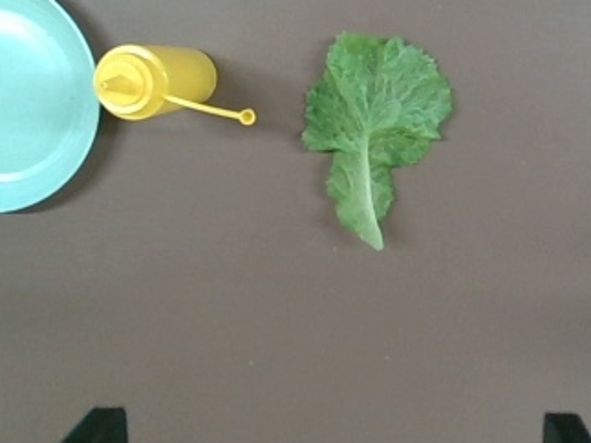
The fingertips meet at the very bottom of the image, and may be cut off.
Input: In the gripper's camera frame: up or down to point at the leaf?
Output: up
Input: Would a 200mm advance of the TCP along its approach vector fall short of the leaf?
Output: yes
